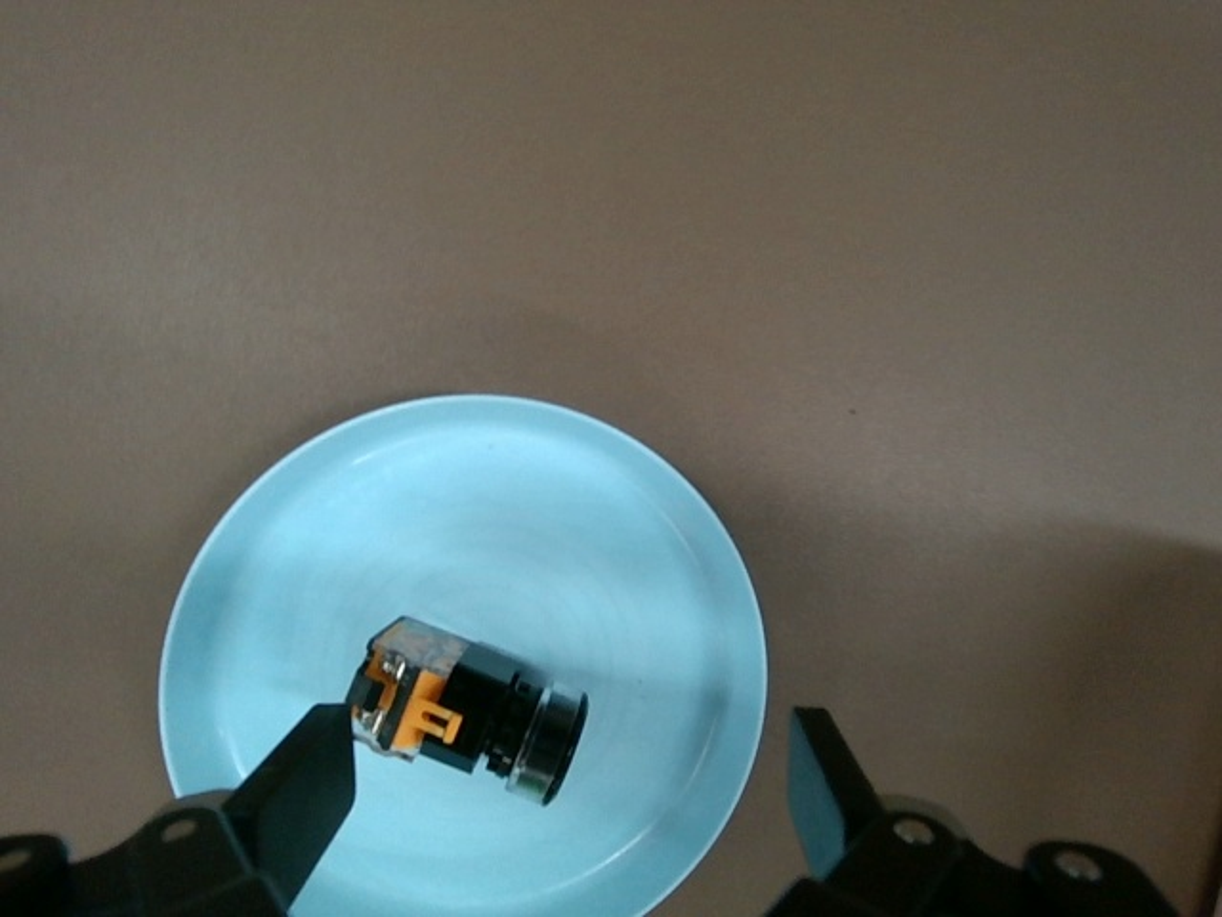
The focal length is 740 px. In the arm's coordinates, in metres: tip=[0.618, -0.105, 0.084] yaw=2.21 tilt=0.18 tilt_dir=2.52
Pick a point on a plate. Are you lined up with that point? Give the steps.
Plate: pixel (510, 524)
Spot straight below the gripper: (543, 645)
Error right in the image ≈ -0.010 m
Error up in the image ≈ 0.041 m
Image right, in the arm's axes = (cos(yaw), sin(yaw)) = (cos(2.21), sin(2.21)) = (-0.597, 0.803)
Image up, in the arm's axes = (-sin(yaw), cos(yaw)) = (-0.803, -0.597)
Move = error right · image right + error up · image up = -0.010 · (-0.597, 0.803) + 0.041 · (-0.803, -0.597) = (-0.027, -0.033) m
Target = tip + move = (0.618, -0.105) + (-0.027, -0.033) = (0.591, -0.138) m
Length of the move = √((-0.027)² + (-0.033)²) = 0.043 m
Lined up (within 0.02 m)? 0.043 ≥ 0.02, so no
